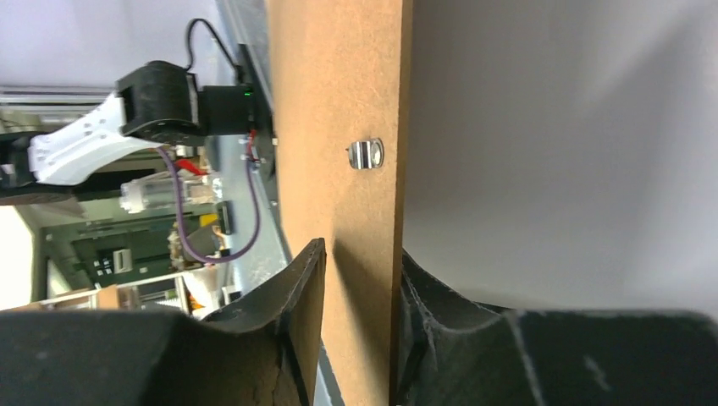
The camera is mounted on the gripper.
camera range to the brown backing board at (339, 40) (cm) ... 13
